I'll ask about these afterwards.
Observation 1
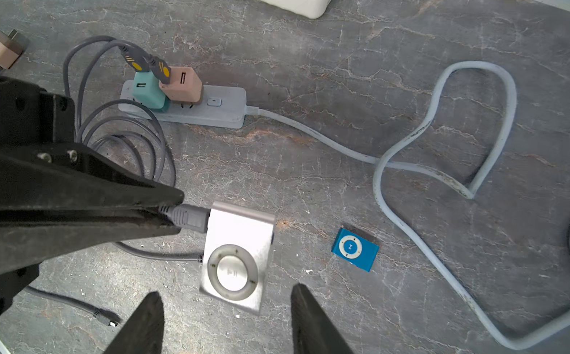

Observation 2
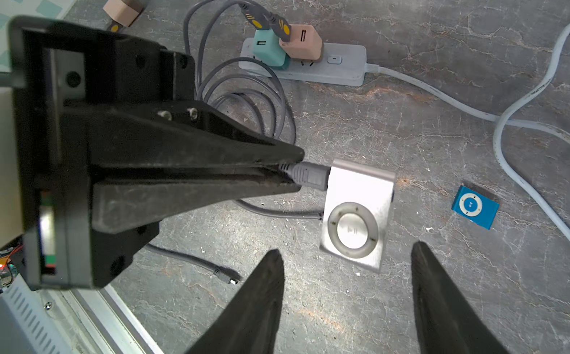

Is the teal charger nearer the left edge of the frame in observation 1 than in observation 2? yes
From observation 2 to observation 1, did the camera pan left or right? right
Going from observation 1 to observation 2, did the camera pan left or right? left
